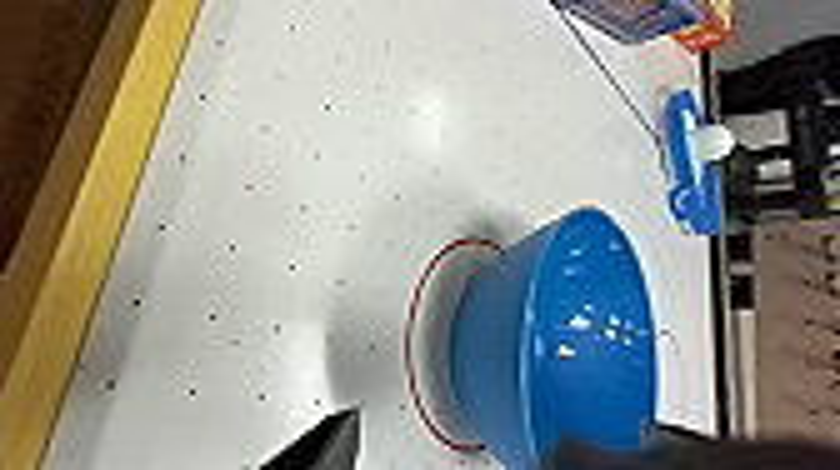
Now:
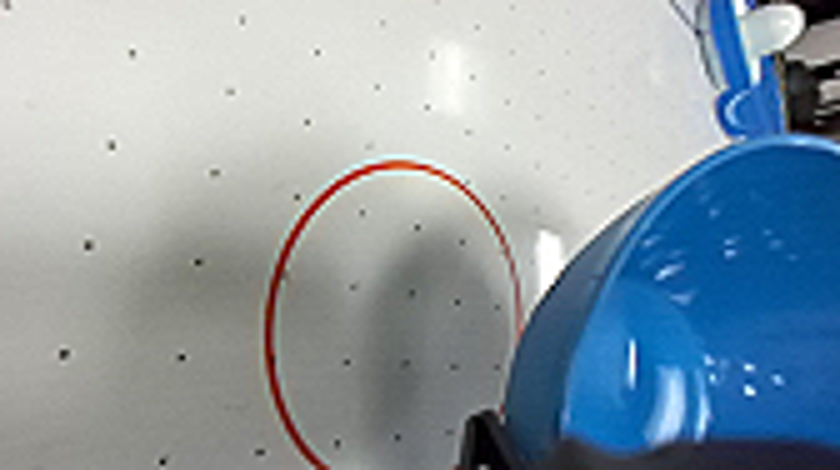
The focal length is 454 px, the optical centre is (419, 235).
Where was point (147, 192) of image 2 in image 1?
[372, 246]
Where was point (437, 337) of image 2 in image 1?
hidden
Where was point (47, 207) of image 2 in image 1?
[335, 251]
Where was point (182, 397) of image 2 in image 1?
[379, 362]
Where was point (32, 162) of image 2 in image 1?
[331, 228]
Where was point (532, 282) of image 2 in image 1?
hidden
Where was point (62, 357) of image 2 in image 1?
[333, 332]
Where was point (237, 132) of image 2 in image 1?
[410, 213]
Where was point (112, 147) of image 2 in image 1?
[359, 220]
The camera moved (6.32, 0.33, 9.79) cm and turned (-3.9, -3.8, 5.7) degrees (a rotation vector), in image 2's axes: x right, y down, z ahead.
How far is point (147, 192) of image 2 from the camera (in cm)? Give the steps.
Same point in image 1: (372, 246)
Lens distortion: small
Without the rotation = (372, 246) rotated by (3.9, 3.8, -5.7) degrees = (402, 218)
Shift in x = 402 - 147 = 255 px
Pixels from centre = 402 - 419 = -17 px
Depth = (focal length * move right - pixels from centre * move ahead) / shift = (454 * 6.32 - (-17) * 9.79) / 255 = (2869.28 - (-166.43)) / 255 = 3035.71 / 255 = 11.9 cm
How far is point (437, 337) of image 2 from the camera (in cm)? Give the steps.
Same point in image 1: hidden, so can't triangulate
Depth: about 17.7 cm
